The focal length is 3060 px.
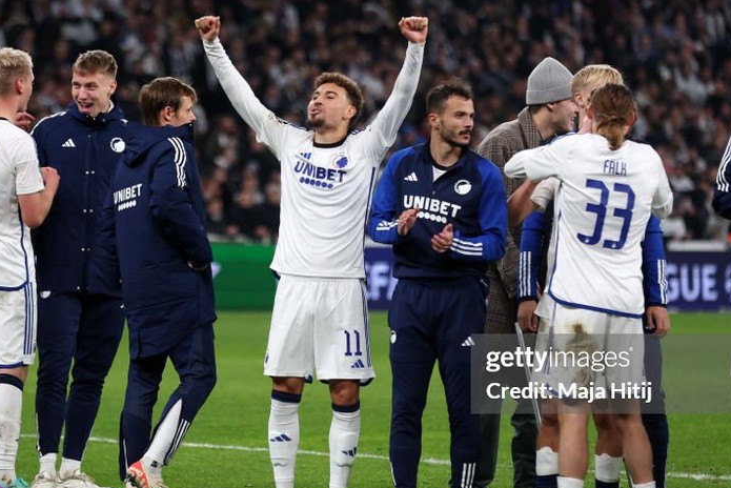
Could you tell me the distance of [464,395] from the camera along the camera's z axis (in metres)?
14.1

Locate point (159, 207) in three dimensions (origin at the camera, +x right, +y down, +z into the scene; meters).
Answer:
(-1.03, -0.18, 15.30)

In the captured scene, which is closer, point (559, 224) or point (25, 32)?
point (559, 224)

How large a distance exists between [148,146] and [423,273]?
1.99m

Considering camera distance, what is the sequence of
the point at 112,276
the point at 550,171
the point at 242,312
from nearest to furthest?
1. the point at 550,171
2. the point at 112,276
3. the point at 242,312

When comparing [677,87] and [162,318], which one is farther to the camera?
[677,87]

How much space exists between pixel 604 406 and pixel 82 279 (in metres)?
3.90

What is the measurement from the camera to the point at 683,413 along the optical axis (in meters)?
23.9

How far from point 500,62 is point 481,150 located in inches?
1569

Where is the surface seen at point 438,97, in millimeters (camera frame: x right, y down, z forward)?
(339, -686, 14284)

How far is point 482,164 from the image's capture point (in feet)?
47.0

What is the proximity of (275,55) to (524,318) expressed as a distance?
3636 centimetres

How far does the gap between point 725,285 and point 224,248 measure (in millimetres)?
7715

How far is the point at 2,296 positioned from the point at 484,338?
8.93 feet

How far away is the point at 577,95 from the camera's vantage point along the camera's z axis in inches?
589

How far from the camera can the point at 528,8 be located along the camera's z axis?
196 ft

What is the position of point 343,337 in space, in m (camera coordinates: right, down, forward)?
(-0.10, 0.44, 14.51)

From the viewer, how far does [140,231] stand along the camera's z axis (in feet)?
51.2

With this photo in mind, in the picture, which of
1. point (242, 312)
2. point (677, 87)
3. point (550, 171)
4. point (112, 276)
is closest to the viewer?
point (550, 171)

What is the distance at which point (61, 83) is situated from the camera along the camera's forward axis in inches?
1769

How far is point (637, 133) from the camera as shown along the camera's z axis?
5485 cm

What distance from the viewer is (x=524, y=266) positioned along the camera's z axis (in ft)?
46.7

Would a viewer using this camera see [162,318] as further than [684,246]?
No
